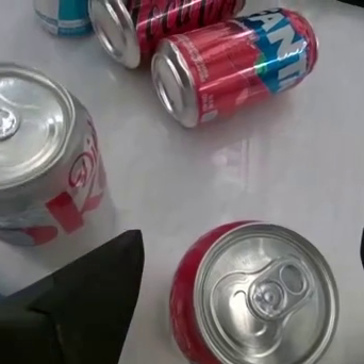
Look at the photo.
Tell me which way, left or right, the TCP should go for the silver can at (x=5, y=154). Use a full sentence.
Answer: Aligning the TCP with the silver can at (x=5, y=154) requires a shift to the left.
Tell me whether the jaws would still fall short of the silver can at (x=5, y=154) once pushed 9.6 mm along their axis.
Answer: yes
